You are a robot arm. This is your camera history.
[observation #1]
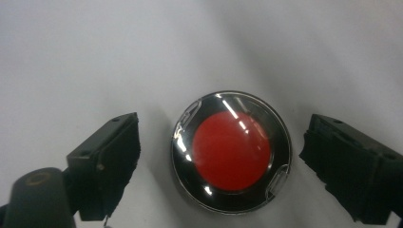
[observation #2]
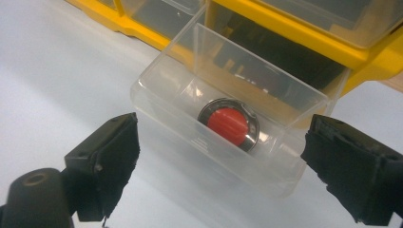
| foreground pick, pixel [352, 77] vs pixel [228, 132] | Pixel [352, 77] |
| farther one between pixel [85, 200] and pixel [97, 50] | Pixel [97, 50] |
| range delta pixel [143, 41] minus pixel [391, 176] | 9 inches |
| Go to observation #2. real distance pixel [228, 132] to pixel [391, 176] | 6 inches |
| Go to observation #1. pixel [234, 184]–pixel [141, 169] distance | 2 inches |
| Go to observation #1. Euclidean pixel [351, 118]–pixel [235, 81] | 3 inches |
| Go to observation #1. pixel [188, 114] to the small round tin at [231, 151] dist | 1 inch |
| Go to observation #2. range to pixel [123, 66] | 10 inches |
